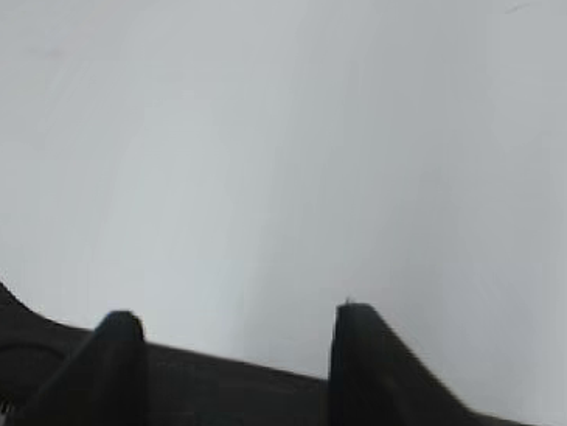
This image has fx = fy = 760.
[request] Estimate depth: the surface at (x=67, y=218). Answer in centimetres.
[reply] 32.1 cm
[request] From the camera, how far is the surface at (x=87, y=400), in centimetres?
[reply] 8.8 cm
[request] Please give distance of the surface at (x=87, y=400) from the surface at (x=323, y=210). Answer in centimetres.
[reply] 24.1 cm
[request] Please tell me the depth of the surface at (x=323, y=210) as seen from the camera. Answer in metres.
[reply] 0.324 m
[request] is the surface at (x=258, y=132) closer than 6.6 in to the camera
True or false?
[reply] false
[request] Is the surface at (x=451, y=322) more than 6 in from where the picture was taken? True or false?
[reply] true
